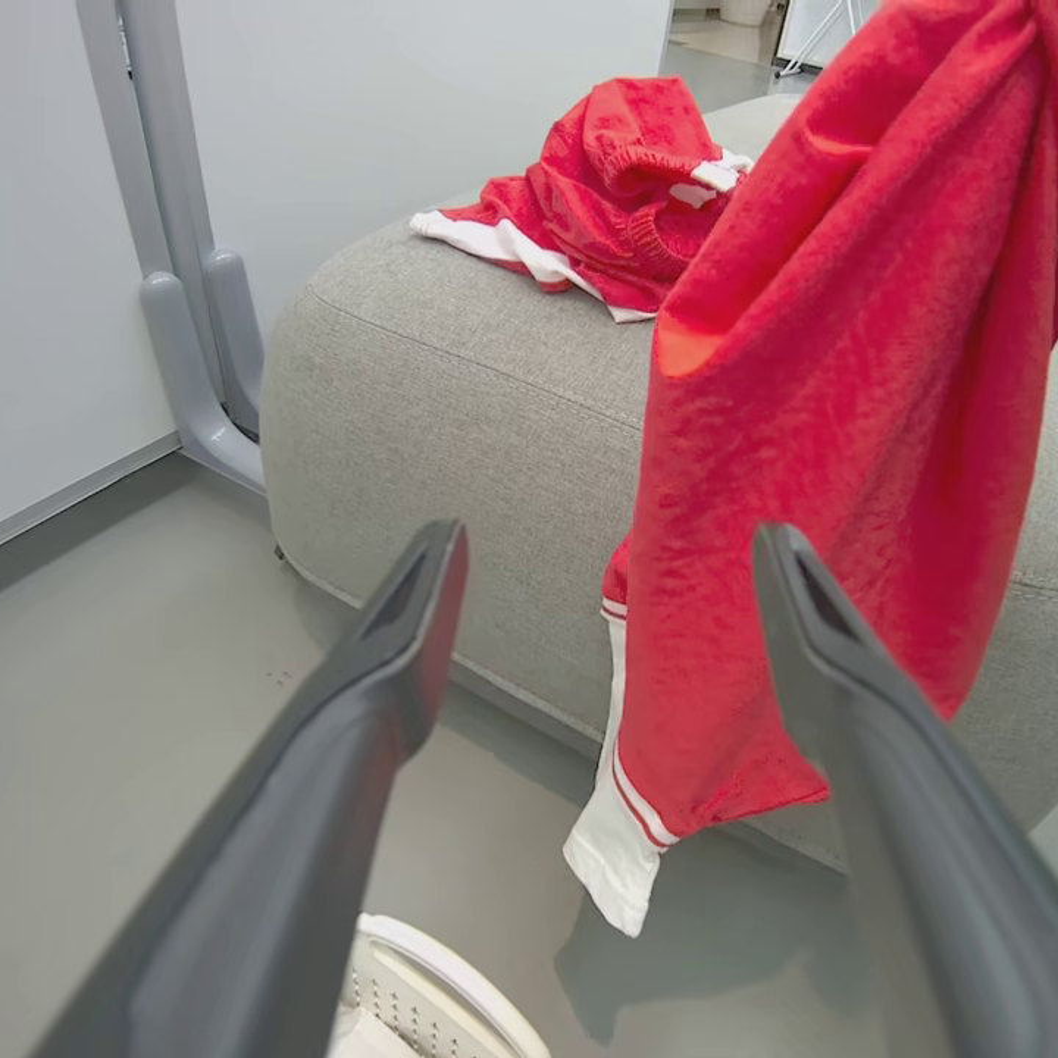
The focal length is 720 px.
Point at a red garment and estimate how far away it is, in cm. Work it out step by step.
Position in the image: (864, 313)
Edges: (649, 388), (1026, 503)
Size in pixels = √((1026 − 649)² + (503 − 388)²) = 394 px
True size ≈ 11.4 cm
Distance = focal length × true size ÷ size in pixels = 720 × 11.4 ÷ 394 = 20.8 cm
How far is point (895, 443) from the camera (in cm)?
20.8
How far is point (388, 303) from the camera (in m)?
0.434
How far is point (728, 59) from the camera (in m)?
3.916
